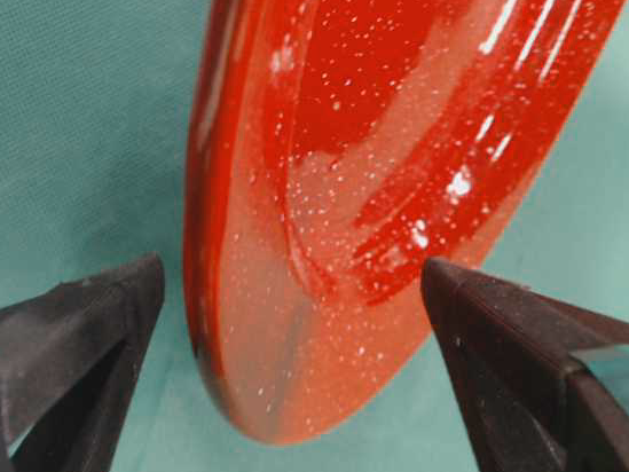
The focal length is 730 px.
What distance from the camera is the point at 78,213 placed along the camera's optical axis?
226mm

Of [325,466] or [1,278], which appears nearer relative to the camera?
[1,278]

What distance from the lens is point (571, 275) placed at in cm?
30.8

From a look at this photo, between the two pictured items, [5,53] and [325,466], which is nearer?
[5,53]

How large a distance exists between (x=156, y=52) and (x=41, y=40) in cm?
3.5

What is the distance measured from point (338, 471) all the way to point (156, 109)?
143 millimetres

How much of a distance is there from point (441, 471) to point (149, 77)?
181 millimetres

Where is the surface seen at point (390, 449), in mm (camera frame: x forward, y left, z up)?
(272, -28, -80)

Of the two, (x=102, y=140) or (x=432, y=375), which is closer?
(x=102, y=140)

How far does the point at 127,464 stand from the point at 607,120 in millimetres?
240

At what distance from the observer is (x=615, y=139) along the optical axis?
32.0 cm

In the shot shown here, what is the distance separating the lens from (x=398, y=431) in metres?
0.273

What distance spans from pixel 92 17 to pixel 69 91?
25 millimetres

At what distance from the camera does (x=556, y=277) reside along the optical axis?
30.5 cm

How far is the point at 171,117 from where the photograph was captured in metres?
0.238

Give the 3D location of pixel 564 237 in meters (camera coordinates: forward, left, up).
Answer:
(0.307, -0.104, -0.001)

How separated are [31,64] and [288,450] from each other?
0.503 feet

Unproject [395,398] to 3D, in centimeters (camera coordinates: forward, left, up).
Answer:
(27.2, -3.0, -6.1)

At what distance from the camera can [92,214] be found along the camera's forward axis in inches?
8.95

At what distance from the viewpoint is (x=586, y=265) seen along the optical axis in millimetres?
312

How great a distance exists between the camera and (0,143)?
0.217 meters
